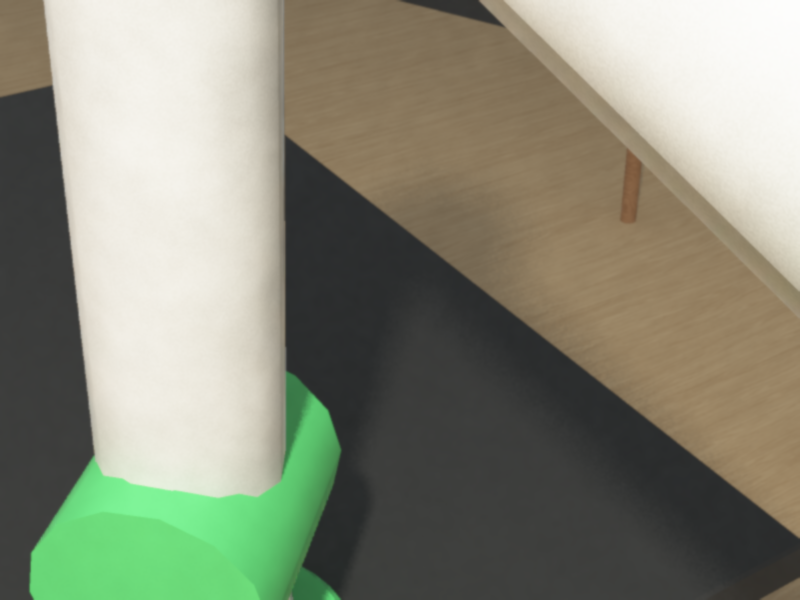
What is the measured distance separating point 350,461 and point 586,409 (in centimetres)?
15.8

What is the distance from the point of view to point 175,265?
446 millimetres

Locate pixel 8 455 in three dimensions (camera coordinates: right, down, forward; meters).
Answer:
(-0.242, 0.096, 0.786)

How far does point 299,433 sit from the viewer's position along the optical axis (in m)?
0.566

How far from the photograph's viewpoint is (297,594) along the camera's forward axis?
638mm

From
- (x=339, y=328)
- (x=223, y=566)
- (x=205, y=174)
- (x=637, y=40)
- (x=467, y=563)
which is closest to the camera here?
(x=637, y=40)

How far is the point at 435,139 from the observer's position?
2.555 m

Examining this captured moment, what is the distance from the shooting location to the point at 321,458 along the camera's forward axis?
577 millimetres

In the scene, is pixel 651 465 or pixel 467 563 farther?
pixel 651 465

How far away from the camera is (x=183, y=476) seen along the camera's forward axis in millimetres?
500

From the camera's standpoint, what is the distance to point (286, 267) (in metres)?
0.970

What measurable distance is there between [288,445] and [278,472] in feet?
0.074

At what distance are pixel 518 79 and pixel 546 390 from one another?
2.050 metres

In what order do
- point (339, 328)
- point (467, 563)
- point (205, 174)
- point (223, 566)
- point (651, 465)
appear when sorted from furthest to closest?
point (339, 328) → point (651, 465) → point (467, 563) → point (223, 566) → point (205, 174)

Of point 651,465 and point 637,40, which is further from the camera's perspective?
point 651,465

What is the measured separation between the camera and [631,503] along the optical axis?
74.3 cm

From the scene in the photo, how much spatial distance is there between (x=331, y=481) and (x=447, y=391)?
24.6 cm

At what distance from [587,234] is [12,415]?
153.3 cm

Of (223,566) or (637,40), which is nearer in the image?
(637,40)

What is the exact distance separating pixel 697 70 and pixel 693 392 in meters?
1.647

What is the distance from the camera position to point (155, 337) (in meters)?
0.463

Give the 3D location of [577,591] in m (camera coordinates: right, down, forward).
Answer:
(0.096, 0.157, 0.685)

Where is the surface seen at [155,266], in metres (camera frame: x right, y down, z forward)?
(-0.086, -0.012, 0.445)
